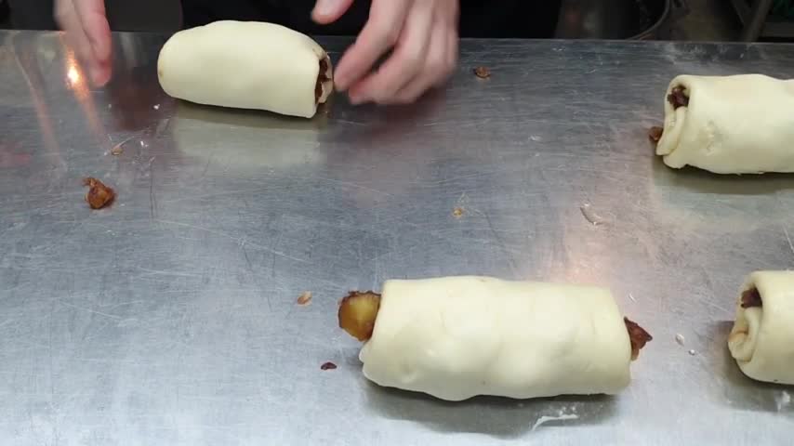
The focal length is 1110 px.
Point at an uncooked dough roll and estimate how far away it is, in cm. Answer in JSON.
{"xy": [498, 338], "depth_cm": 54.8}
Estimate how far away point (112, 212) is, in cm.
66.0
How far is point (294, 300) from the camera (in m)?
0.62
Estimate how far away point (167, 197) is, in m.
0.67
